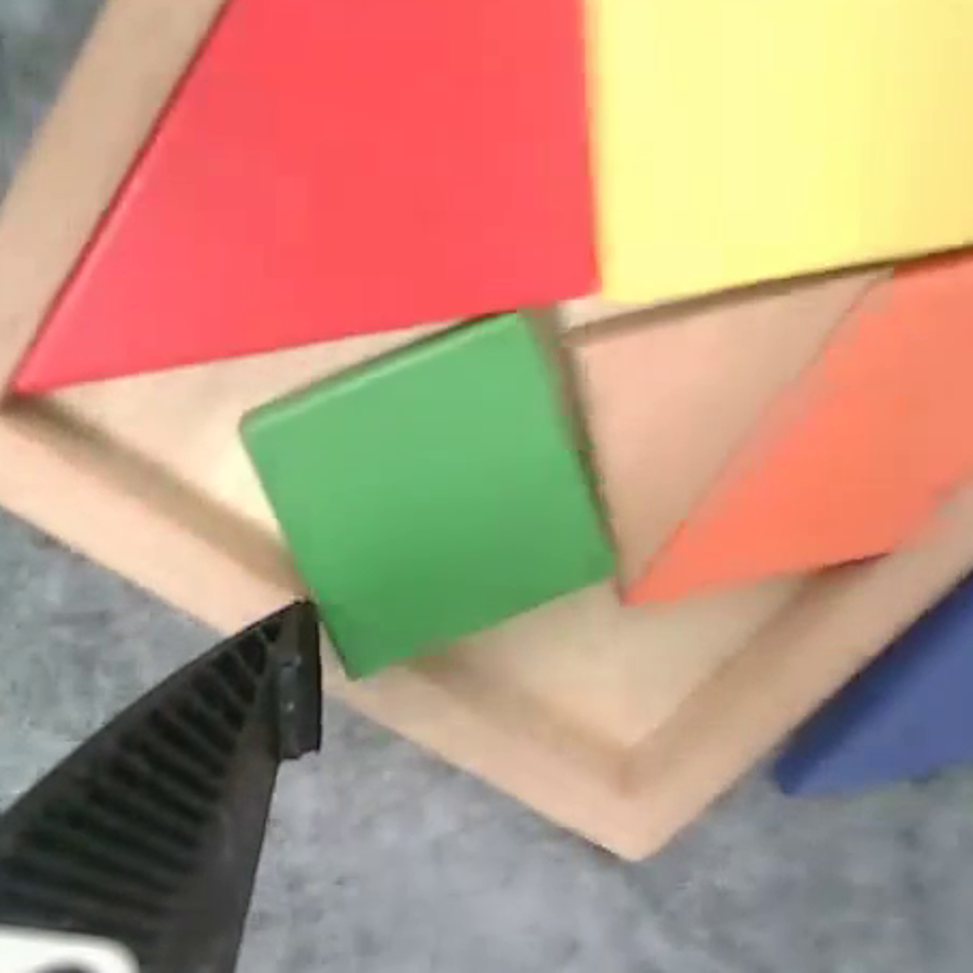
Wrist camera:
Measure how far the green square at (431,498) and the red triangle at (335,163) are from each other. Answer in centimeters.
That's roughly 4.2 centimeters.
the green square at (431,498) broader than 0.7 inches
Yep.
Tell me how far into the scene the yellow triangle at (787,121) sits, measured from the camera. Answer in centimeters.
10.7 centimeters or so.
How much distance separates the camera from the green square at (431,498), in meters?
I'd estimate 0.123 meters.
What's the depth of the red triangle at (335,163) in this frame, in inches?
The camera is 4.2 inches from the red triangle at (335,163).
